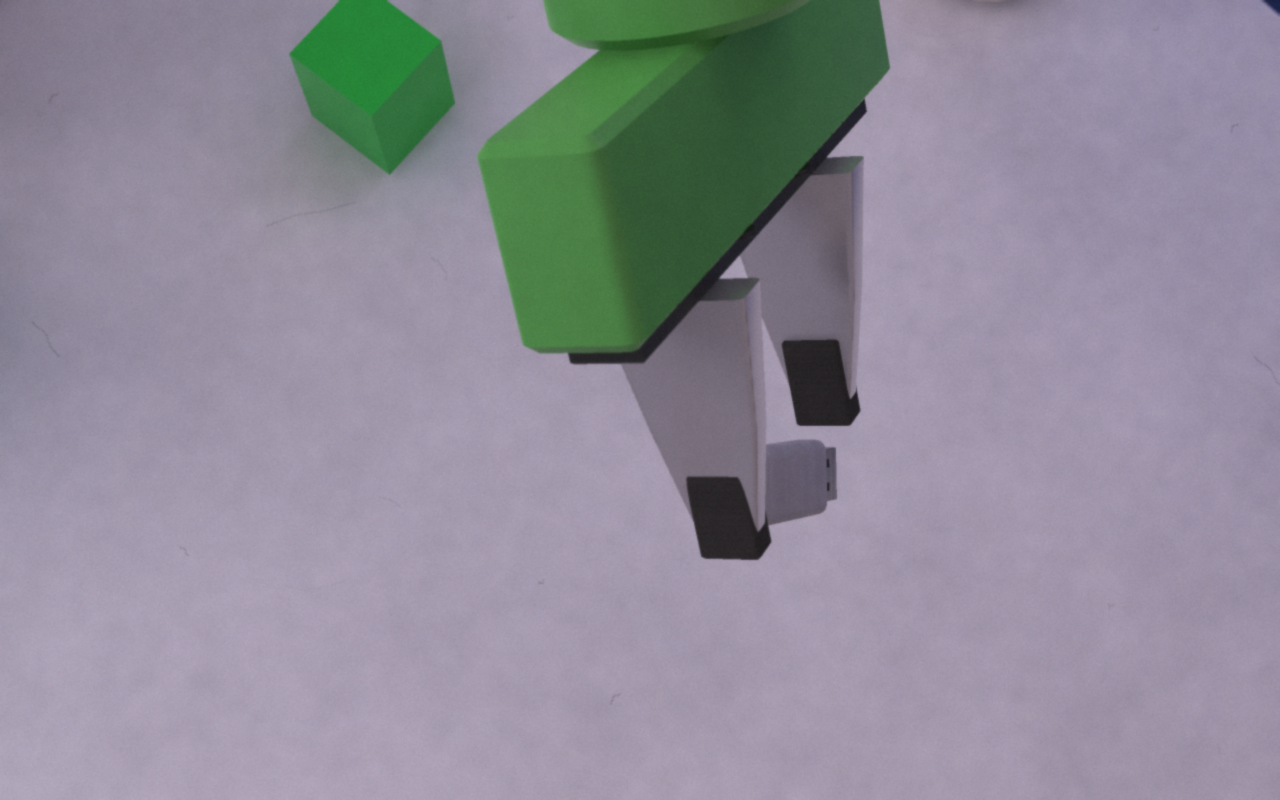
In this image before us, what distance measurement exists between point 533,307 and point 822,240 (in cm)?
11.0

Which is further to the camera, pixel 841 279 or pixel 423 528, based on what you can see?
pixel 423 528

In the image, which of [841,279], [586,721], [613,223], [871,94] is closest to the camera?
[613,223]

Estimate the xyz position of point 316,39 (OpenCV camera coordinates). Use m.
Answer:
(-0.113, -0.126, 0.783)

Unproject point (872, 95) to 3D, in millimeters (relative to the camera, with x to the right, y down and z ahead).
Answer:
(86, -113, 828)

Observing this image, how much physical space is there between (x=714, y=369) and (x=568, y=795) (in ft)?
1.127

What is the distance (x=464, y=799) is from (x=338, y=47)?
264mm

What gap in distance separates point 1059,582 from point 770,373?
0.408 feet

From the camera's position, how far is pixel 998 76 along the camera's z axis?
2.720 feet

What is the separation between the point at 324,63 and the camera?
0.780 metres

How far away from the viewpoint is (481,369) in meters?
0.797

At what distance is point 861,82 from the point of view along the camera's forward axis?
49.8 centimetres

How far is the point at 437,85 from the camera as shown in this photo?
2.642 ft

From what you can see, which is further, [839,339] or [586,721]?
[586,721]

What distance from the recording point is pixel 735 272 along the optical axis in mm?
807

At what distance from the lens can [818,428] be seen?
78.8cm

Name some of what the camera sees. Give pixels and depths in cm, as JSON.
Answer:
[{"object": "block", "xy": [374, 78], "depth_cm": 77.8}]

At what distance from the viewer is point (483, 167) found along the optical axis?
1.280 ft
